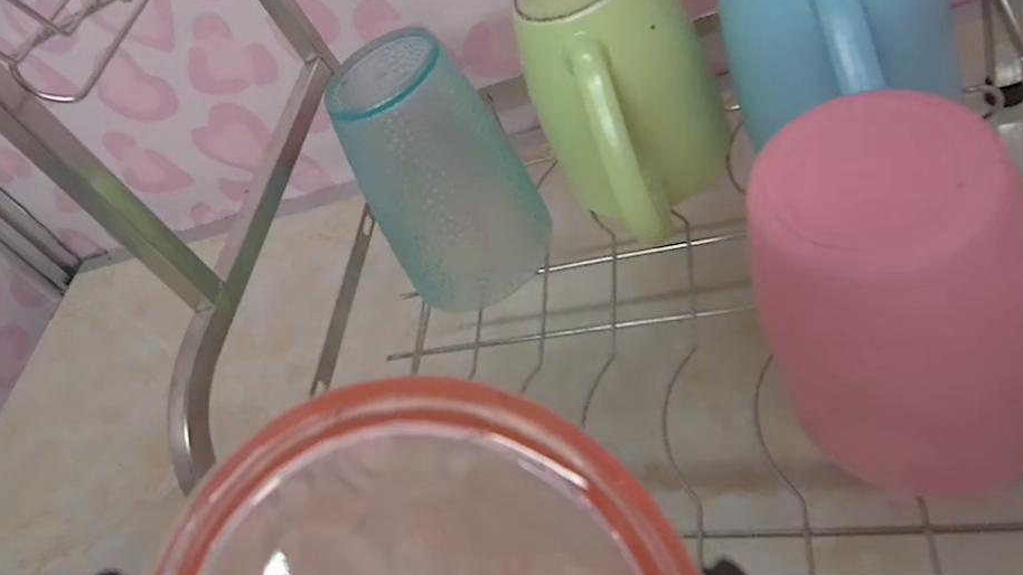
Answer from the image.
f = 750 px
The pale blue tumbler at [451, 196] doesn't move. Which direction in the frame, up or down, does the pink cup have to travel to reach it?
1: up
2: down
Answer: 1
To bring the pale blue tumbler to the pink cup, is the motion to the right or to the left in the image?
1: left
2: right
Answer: 2
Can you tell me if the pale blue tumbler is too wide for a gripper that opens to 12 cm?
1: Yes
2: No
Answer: 2
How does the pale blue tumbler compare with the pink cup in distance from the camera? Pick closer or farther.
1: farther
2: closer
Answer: 1
